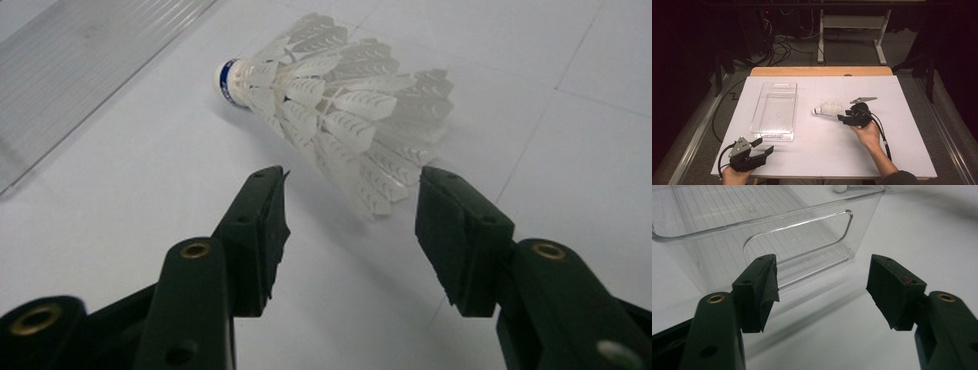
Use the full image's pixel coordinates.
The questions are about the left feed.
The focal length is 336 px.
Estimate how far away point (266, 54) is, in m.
0.153
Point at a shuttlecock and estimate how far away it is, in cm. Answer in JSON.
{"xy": [338, 101], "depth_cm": 12.7}
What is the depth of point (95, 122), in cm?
21.9
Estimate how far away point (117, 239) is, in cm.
17.4
